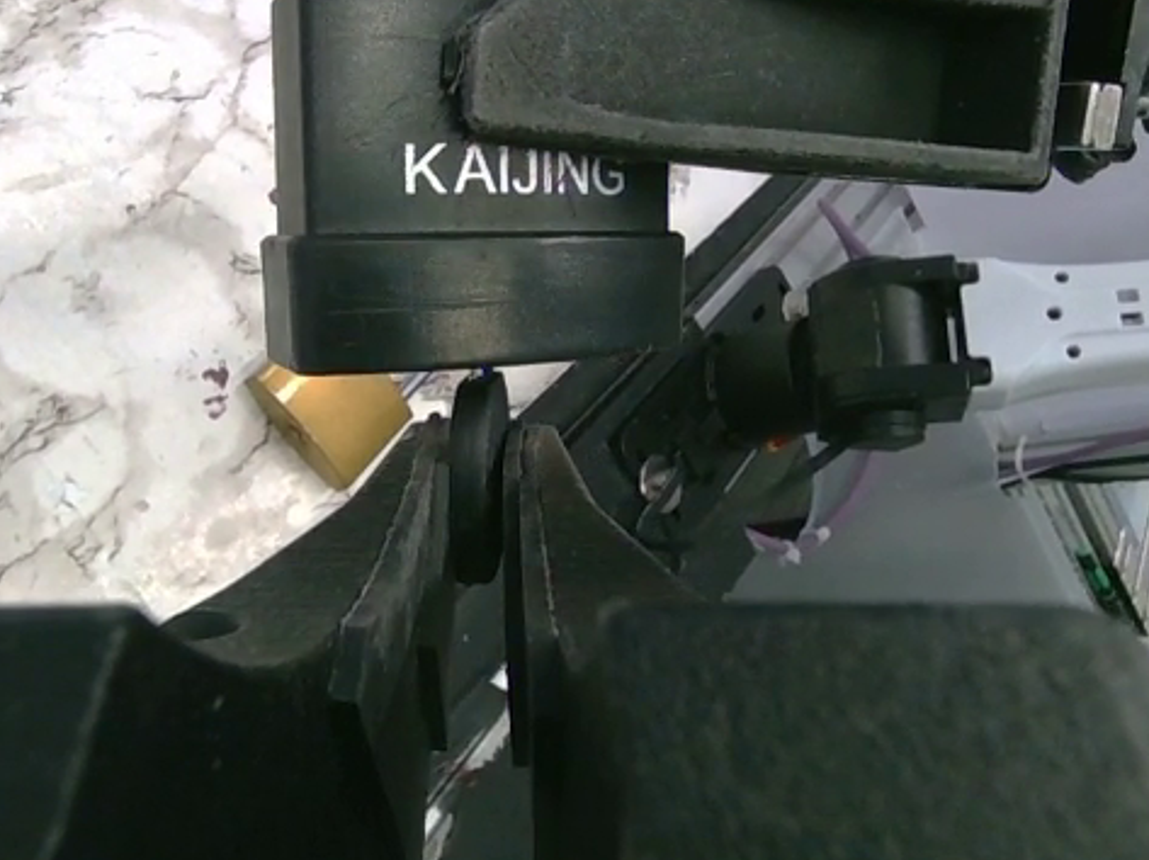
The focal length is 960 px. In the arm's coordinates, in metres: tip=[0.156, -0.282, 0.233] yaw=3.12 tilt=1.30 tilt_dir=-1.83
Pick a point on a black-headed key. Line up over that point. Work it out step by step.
Black-headed key: pixel (474, 472)
Going straight down, the gripper lands at: (66, 552)
Error right in the image ≈ -0.015 m (measured in the arm's xy plane; from this camera angle, the point appears right of the landing spot)
Error up in the image ≈ -0.008 m (measured in the arm's xy plane; from this camera angle, the point appears above the landing spot)
Image right, in the arm's axes = (cos(yaw), sin(yaw)) = (cos(3.12), sin(3.12)) = (-1.000, 0.022)
Image up, in the arm's axes = (-sin(yaw), cos(yaw)) = (-0.022, -1.000)
Move = error right · image right + error up · image up = -0.015 · (-1.000, 0.022) + (-0.008) · (-0.022, -1.000) = (0.015, 0.008) m
New position = tip + move = (0.156, -0.282) + (0.015, 0.008) = (0.171, -0.274) m
Distance to move = √(0.015² + 0.008²) = 0.017 m
Lined up to begin with (within 0.02 m)? 0.017 < 0.02, so yes
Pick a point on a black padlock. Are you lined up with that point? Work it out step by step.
Black padlock: pixel (472, 193)
Going straight down, the gripper lands at: (66, 552)
Error right in the image ≈ -0.028 m (measured in the arm's xy plane; from this camera angle, the point appears right of the landing spot)
Error up in the image ≈ 0.022 m
Image right, in the arm's axes = (cos(yaw), sin(yaw)) = (cos(3.12), sin(3.12)) = (-1.000, 0.022)
Image up, in the arm's axes = (-sin(yaw), cos(yaw)) = (-0.022, -1.000)
Move = error right · image right + error up · image up = -0.028 · (-1.000, 0.022) + 0.022 · (-0.022, -1.000) = (0.028, -0.023) m
New position = tip + move = (0.156, -0.282) + (0.028, -0.023) = (0.184, -0.305) m
Distance to move = √(0.028² + (-0.023)²) = 0.036 m
Lined up (within 0.02 m)? 0.036 ≥ 0.02, so no
